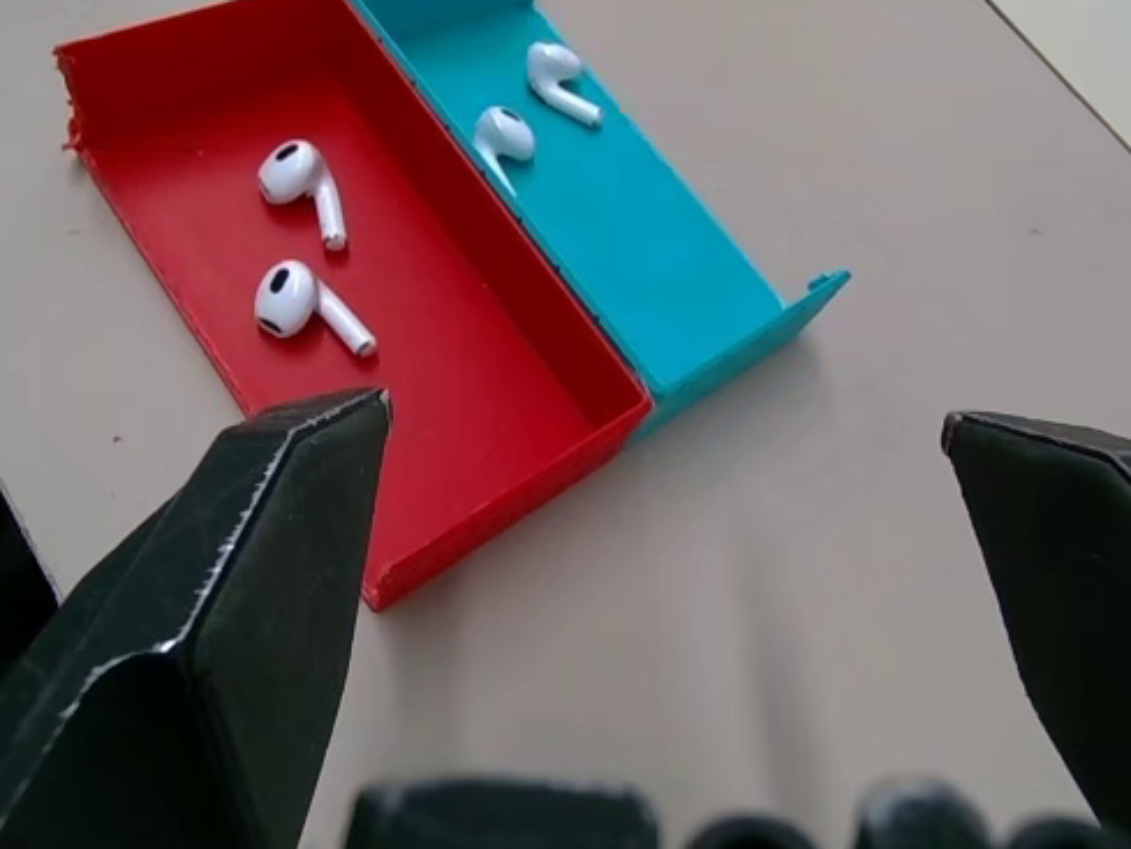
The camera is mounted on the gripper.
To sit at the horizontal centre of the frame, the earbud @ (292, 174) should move right.
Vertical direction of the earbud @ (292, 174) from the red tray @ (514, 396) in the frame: up
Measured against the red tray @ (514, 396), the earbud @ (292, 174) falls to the left in the image.
